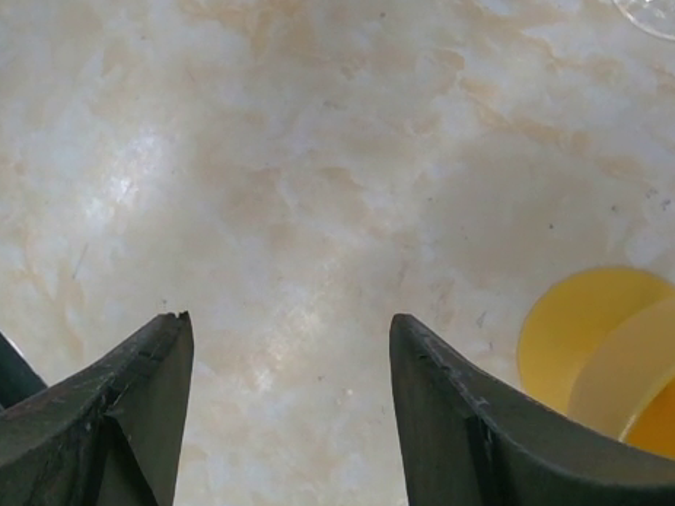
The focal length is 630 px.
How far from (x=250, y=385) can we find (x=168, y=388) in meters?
0.176

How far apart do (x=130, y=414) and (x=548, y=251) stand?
215 mm

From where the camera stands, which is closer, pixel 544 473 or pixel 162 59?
pixel 544 473

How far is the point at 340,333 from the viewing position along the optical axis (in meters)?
0.286

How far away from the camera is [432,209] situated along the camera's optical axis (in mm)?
278

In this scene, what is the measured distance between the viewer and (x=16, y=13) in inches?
12.13

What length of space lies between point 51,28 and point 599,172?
10.51 inches

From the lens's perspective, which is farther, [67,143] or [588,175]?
[67,143]

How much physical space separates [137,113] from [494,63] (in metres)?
0.167

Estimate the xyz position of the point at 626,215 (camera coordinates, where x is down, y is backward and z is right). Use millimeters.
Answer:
(-16, -265, 118)

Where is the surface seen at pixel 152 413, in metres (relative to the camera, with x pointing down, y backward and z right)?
(0.028, -0.108, -0.032)

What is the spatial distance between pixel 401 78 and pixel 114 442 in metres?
0.226

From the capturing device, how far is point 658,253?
0.264m

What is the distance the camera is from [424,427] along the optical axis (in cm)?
11.1

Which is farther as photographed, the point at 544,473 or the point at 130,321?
the point at 130,321

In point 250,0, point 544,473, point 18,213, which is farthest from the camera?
point 18,213

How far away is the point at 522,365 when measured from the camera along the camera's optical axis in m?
0.273

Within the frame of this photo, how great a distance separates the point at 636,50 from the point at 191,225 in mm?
207

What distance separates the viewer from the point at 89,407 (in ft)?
0.286

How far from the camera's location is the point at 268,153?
0.289m

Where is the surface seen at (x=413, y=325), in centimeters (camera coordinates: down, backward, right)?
(1.5, -13.3, 1.6)

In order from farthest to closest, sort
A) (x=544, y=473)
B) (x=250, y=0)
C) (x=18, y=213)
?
(x=18, y=213) → (x=250, y=0) → (x=544, y=473)

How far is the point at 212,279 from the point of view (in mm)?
296
